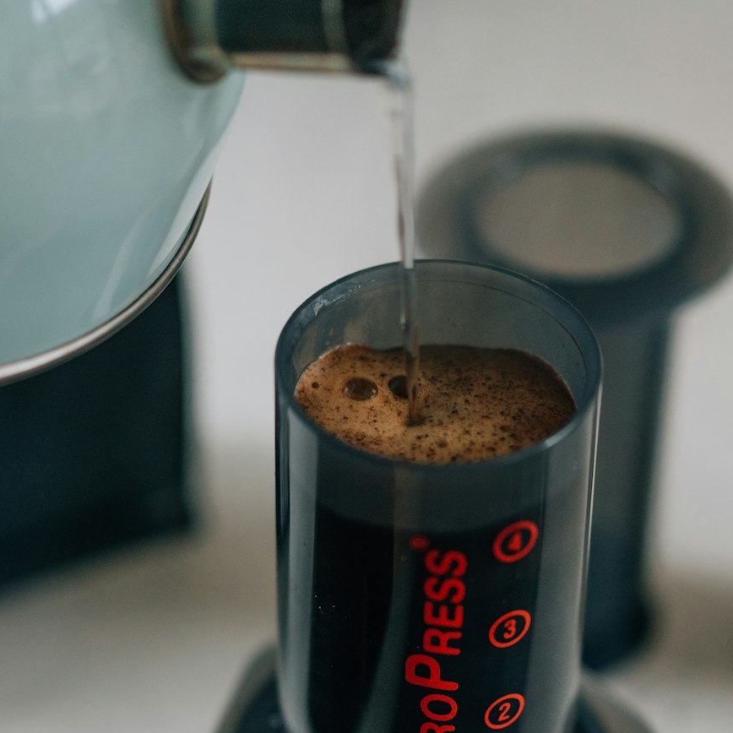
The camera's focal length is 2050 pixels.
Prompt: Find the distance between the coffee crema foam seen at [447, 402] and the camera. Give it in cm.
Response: 44.4 cm

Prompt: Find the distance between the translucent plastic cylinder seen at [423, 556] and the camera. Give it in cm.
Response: 41.8 cm

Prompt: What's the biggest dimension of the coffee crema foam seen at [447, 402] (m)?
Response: 0.061 m

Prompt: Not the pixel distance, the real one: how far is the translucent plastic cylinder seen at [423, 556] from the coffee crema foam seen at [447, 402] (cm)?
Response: 4.3 cm

